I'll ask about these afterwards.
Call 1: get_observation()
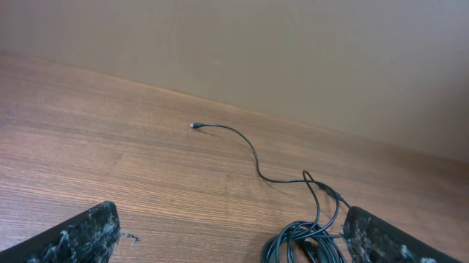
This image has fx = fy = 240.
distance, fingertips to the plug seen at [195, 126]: 39.7 cm
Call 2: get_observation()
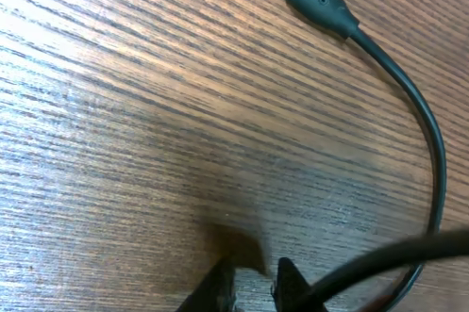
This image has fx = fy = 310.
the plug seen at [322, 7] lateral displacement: right: 2.0 cm
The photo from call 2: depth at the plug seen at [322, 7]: 8.8 cm
